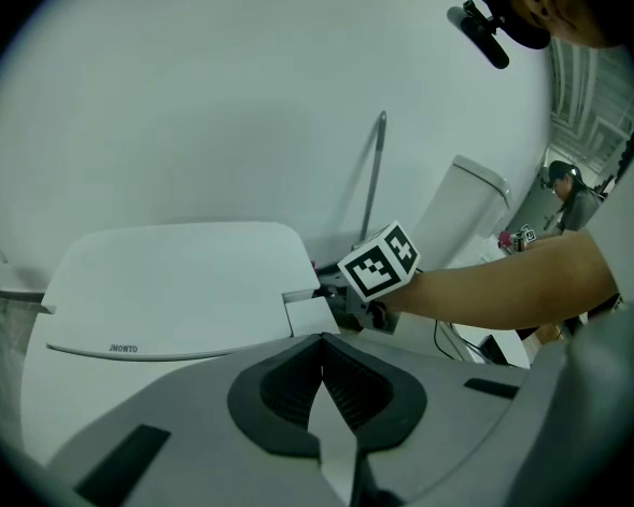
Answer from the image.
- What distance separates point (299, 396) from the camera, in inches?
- About 3.1in.
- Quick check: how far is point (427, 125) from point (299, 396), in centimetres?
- About 78.7cm.
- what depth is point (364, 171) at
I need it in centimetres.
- About 50.2cm.
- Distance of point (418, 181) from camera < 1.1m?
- Yes.
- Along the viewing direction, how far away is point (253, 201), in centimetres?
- About 44.4cm.
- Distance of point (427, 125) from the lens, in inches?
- About 17.2in.
